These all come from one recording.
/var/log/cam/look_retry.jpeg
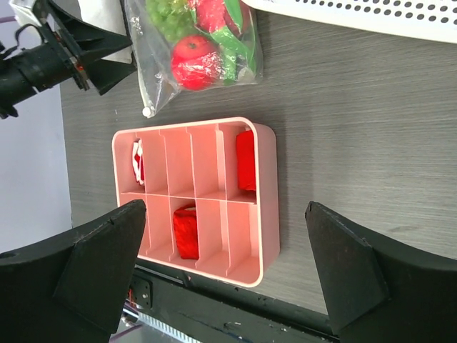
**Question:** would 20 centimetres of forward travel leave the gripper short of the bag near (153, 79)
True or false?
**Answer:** True

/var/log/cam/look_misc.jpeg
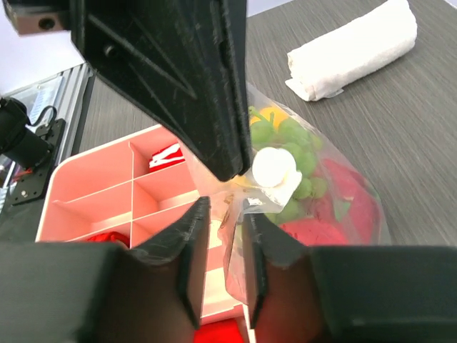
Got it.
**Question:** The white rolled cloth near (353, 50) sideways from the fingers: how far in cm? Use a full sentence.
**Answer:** The lateral shift required before the jaws line up with the white rolled cloth near (353, 50) is 17.6 centimetres right.

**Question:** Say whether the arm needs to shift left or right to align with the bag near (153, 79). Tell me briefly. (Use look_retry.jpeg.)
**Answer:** The bag near (153, 79) is positioned to the gripper's left.

